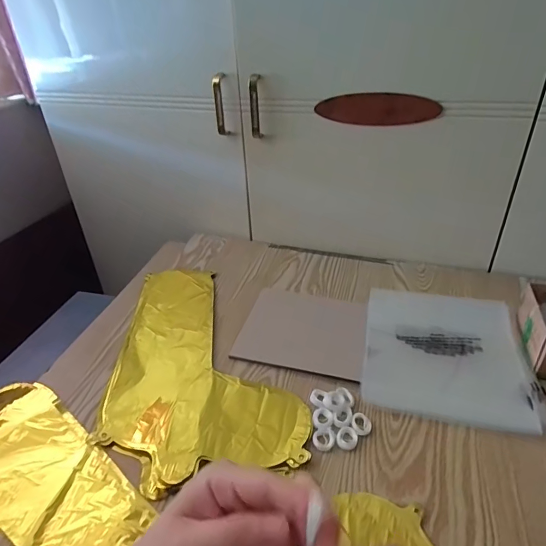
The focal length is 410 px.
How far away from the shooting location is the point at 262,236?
856 millimetres

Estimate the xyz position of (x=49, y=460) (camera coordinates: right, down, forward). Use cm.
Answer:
(-25.2, 21.2, 46.4)

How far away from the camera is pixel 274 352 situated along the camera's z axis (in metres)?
0.59

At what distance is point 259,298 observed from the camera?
0.70 metres

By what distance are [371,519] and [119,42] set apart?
1.98 m

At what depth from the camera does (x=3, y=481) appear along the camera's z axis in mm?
445

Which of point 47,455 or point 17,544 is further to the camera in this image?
point 47,455

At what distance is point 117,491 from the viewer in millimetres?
438

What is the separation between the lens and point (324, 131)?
0.73m

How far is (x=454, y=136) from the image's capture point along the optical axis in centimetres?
66.6

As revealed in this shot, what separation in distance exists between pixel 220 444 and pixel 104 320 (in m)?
0.31

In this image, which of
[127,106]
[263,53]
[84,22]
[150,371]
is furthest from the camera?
[84,22]

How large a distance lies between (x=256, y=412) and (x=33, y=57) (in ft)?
5.13

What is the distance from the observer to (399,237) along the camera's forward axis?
2.529 ft

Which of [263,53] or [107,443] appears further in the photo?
[263,53]

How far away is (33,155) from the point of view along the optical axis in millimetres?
1135

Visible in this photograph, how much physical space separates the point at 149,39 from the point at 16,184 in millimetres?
1104

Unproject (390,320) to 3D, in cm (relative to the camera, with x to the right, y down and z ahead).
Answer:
(17.8, 7.2, 62.4)

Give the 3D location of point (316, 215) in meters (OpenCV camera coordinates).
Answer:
(0.086, -0.113, 0.811)

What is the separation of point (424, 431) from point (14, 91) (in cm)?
124.9

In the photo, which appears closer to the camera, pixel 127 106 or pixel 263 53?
pixel 263 53

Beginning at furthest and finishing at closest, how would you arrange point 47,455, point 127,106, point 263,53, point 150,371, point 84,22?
1. point 84,22
2. point 127,106
3. point 263,53
4. point 150,371
5. point 47,455

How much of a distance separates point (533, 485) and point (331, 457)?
0.21 meters
